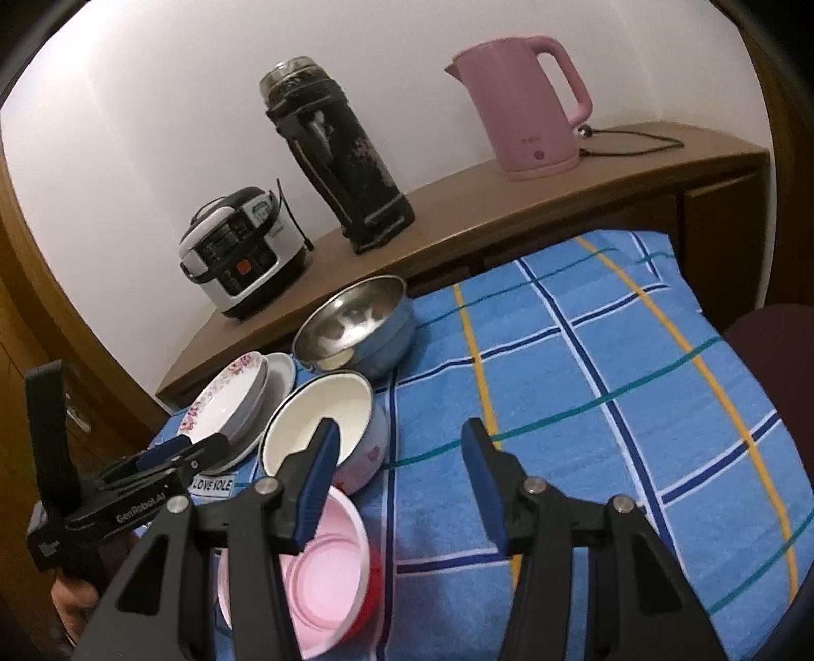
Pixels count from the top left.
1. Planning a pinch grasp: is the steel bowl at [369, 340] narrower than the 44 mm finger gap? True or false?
false
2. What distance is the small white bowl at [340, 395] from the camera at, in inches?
Roughly 10.0 in.
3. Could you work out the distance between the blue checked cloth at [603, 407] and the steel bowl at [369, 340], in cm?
About 18.0 cm, straight-line.
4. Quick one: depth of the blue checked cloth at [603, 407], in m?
Approximately 0.164 m.
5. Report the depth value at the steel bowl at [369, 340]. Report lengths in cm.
That's 24.8 cm.
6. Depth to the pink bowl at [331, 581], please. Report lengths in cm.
About 15.9 cm from the camera.
